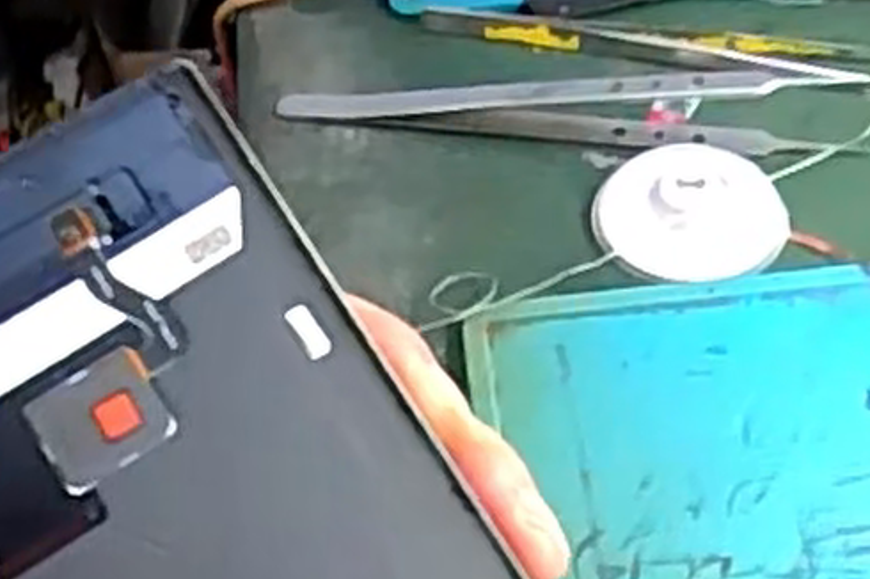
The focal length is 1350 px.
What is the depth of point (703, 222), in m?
0.319
